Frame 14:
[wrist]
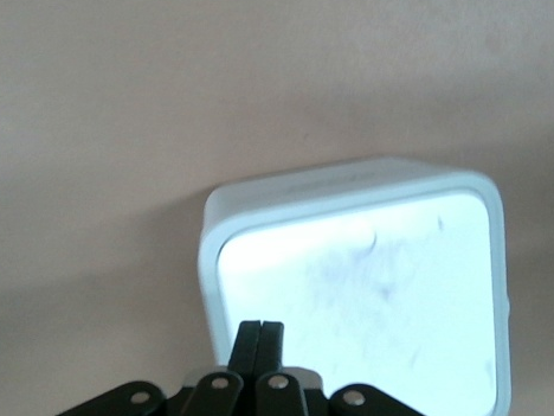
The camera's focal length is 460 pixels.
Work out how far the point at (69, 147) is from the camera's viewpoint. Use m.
0.295
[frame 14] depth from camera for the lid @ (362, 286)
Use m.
0.211
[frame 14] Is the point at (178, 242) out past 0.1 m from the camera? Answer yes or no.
yes
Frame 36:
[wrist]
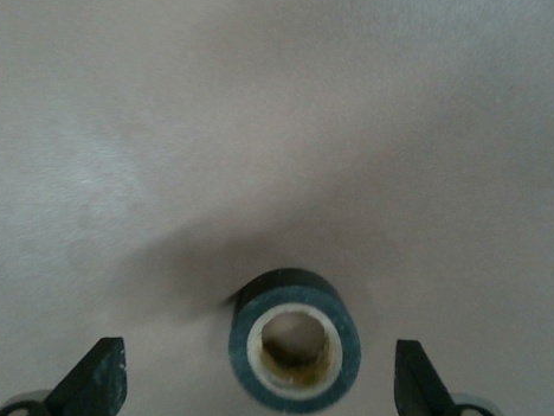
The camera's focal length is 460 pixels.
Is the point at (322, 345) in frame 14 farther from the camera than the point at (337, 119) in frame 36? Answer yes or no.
yes
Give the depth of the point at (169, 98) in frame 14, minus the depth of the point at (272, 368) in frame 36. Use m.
0.110
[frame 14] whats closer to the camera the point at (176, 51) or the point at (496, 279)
point at (496, 279)
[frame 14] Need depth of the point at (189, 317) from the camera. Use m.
0.332
